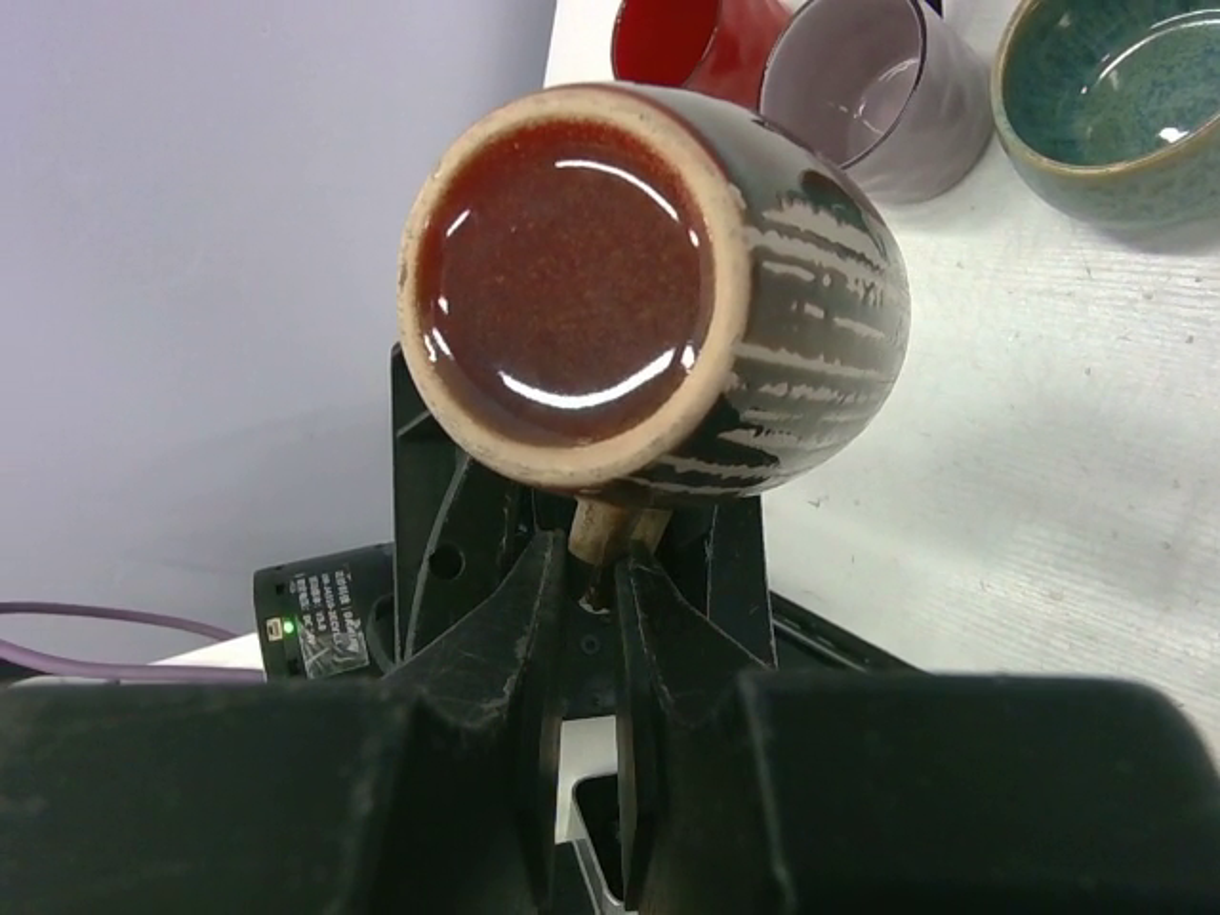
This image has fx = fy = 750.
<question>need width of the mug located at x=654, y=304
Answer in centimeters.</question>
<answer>5.6 centimeters</answer>
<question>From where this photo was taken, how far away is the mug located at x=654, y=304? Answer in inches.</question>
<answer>3.7 inches</answer>
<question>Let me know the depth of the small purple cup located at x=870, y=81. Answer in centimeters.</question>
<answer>40.8 centimeters</answer>
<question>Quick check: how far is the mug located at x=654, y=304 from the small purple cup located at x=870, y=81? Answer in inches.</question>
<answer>15.4 inches</answer>
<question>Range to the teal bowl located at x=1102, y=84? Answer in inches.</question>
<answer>13.1 inches</answer>
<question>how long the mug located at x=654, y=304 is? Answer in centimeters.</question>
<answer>7.9 centimeters</answer>
